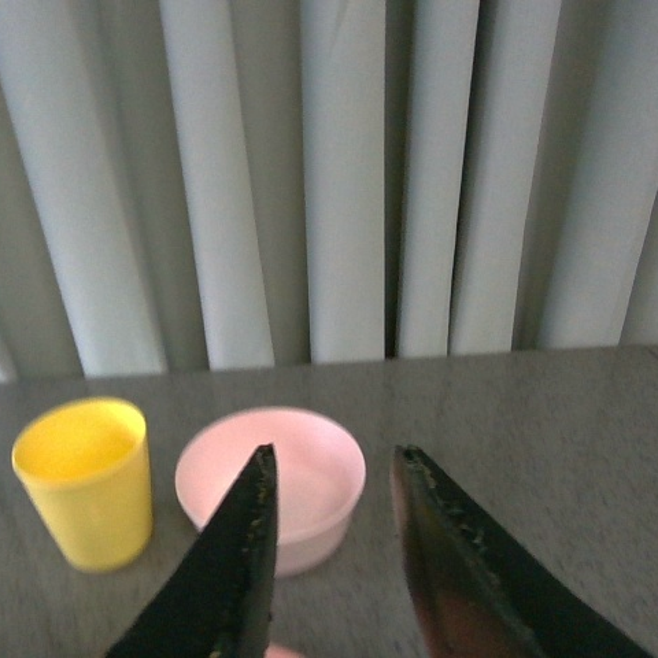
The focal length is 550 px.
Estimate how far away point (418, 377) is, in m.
0.532
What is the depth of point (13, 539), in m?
0.377
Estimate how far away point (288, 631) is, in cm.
30.3
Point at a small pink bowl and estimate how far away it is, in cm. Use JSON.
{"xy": [314, 483], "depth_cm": 39.5}
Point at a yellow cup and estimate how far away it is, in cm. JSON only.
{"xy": [85, 479], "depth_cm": 29.8}
